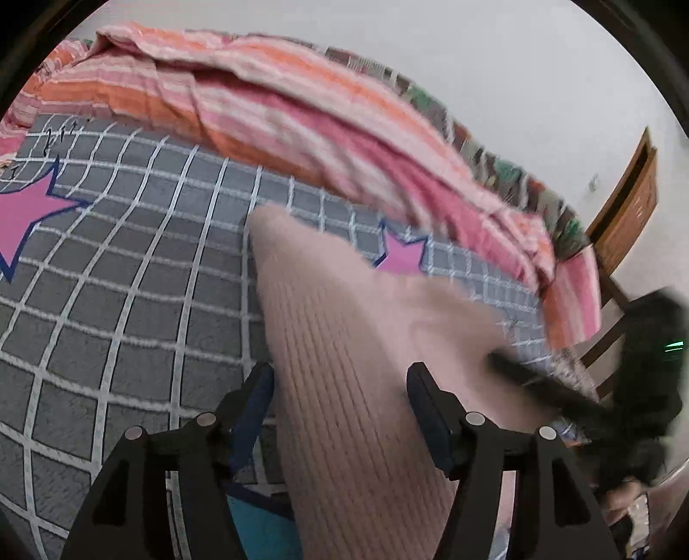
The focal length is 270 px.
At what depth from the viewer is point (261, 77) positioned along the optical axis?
221 millimetres

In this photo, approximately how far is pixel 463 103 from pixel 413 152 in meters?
0.327

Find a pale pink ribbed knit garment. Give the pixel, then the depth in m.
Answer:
(345, 344), 0.126 m

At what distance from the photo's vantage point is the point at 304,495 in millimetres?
87

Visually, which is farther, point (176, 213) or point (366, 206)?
point (366, 206)

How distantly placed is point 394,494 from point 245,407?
0.064m

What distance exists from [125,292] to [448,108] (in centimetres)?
65.2

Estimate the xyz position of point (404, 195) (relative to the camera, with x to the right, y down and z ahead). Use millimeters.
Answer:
(91, -150, 351)

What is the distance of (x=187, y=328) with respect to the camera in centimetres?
14.3

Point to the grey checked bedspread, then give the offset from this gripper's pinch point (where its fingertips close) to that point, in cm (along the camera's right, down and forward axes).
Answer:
(129, 301), offset (-13.4, -3.4, -0.1)

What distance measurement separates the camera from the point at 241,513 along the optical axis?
0.273ft

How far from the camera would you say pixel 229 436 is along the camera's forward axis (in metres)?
0.068

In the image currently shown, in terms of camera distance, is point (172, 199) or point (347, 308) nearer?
point (347, 308)

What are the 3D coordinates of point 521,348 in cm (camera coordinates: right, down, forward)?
(33.4, 9.0, 40.1)

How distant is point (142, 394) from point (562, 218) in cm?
83.4

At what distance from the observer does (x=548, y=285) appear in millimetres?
534

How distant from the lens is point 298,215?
0.929 feet

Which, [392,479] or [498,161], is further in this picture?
[498,161]

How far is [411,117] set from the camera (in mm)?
332
